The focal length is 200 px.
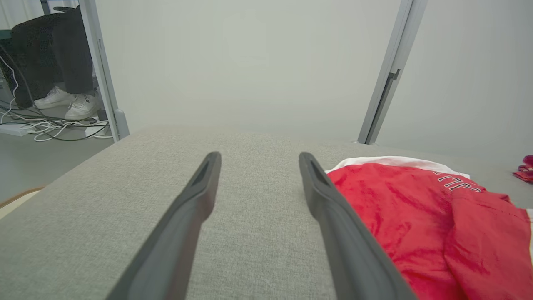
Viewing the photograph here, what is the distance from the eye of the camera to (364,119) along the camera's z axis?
0.708m

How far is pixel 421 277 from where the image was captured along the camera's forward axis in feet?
0.600

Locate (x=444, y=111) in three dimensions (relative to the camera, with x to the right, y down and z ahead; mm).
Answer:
(587, -114, 657)

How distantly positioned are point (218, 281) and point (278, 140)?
285 millimetres

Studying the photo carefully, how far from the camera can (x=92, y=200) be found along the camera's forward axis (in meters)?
0.252

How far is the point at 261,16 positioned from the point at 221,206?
0.586 metres

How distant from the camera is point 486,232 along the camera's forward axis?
18.8 cm

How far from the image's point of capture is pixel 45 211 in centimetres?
23.4

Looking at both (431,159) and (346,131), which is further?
(346,131)

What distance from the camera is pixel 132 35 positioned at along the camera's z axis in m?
0.685

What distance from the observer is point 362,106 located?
0.688m

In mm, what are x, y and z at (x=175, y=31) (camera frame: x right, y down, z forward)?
(-302, -377, 662)

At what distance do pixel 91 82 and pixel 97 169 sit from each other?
1362 mm

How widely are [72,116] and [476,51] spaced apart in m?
1.924

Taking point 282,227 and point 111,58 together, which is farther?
point 111,58

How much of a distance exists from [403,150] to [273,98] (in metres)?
0.431

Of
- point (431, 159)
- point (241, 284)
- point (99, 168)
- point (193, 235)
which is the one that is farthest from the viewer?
point (431, 159)

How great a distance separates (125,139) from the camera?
42.0 centimetres

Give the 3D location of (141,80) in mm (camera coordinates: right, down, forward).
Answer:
(-477, -245, 764)

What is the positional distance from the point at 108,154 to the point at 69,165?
0.807m

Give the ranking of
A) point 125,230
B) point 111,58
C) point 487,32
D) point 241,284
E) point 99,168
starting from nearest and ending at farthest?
point 241,284
point 125,230
point 99,168
point 487,32
point 111,58

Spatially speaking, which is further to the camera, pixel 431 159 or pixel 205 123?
pixel 205 123

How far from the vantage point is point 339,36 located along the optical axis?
60.3 cm
